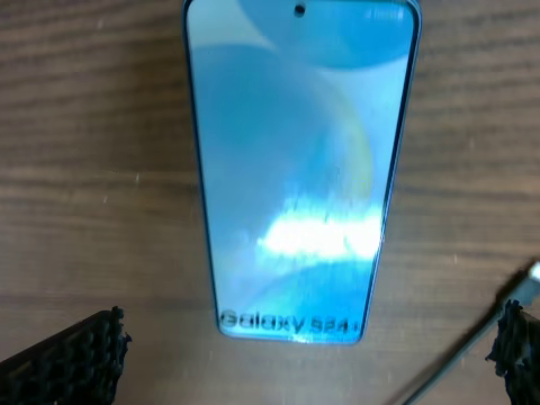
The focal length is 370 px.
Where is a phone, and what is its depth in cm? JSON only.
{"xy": [302, 63], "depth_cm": 12.0}
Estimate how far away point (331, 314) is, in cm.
17.8
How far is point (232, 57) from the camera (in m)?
0.120
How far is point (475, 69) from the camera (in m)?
0.127
